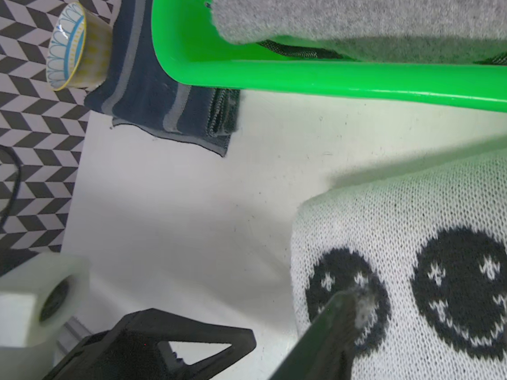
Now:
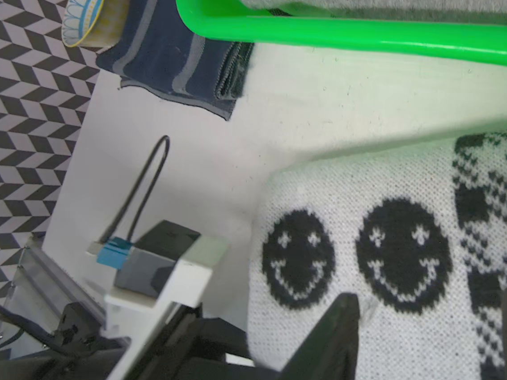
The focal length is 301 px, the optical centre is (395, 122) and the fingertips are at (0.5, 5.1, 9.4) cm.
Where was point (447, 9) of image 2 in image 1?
[446, 36]
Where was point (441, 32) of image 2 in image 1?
[439, 77]
